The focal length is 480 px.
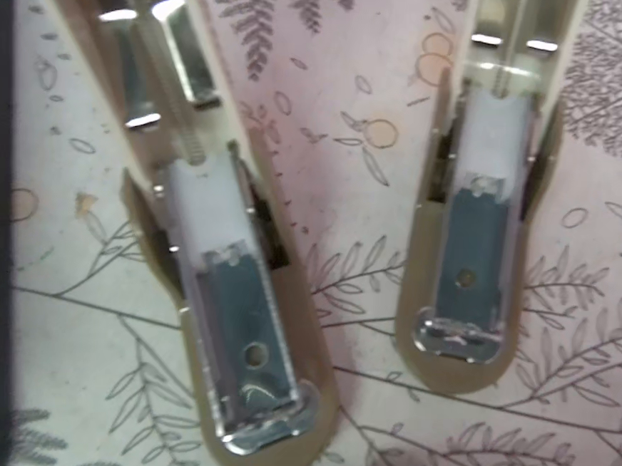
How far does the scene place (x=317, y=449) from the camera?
0.096 metres

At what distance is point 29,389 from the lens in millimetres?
115

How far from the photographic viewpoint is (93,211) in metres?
0.126

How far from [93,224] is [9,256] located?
0.018 m

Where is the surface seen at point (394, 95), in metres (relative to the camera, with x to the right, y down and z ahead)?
(0.023, -0.035, 0.128)

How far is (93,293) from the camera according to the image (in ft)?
0.395

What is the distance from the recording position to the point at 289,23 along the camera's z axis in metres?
0.138

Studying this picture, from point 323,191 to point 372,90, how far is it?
0.099 ft

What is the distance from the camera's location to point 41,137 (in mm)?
134

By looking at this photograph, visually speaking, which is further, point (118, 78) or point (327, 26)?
point (327, 26)

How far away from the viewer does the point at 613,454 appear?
0.095m

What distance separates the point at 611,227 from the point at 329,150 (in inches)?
2.92

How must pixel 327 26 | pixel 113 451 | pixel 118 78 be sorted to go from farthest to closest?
pixel 327 26
pixel 113 451
pixel 118 78

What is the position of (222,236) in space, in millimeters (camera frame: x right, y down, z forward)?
(-16, 1, 98)

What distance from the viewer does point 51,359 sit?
0.117 meters

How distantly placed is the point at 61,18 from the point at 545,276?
10.4 cm

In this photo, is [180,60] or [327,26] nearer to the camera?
[180,60]

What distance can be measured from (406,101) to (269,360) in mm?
73

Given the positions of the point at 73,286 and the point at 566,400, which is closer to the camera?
the point at 566,400

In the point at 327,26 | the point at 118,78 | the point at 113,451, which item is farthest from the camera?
the point at 327,26

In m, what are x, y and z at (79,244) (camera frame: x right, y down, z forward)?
(-0.052, 0.003, 0.124)

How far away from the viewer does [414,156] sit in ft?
0.399

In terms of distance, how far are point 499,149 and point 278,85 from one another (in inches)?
2.48
